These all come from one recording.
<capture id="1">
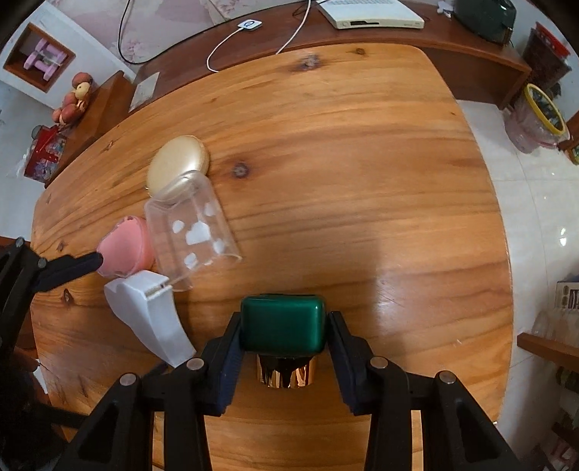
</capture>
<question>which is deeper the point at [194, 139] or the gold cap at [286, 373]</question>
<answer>the point at [194, 139]</answer>
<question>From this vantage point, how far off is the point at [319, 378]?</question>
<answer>0.11 m</answer>
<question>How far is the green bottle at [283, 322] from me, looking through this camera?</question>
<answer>0.09 m</answer>
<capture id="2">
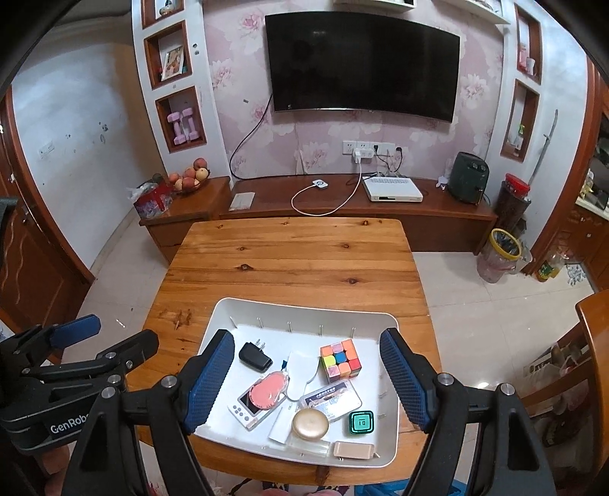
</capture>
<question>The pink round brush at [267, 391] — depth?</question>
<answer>0.32 m</answer>
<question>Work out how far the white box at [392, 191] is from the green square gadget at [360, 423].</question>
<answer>1.17 m</answer>
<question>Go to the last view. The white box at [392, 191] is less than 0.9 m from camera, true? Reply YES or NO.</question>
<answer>NO</answer>
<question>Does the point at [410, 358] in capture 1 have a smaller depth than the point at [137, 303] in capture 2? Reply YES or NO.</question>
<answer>YES</answer>
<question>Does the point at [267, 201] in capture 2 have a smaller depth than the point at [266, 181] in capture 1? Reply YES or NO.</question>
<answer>NO</answer>
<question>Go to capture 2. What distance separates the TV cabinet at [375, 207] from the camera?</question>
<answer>1.16 m</answer>
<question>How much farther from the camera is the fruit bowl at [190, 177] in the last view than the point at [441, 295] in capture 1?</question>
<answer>0.99 m</answer>
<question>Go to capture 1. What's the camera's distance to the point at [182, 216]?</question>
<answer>0.15 m</answer>
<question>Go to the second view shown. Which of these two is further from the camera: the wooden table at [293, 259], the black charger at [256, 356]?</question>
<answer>the wooden table</answer>
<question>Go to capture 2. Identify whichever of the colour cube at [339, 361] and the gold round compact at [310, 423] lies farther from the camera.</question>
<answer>the colour cube</answer>
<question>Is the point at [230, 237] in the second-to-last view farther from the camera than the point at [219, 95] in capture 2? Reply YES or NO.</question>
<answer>NO</answer>
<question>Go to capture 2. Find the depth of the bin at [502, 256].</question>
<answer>1.02 m</answer>
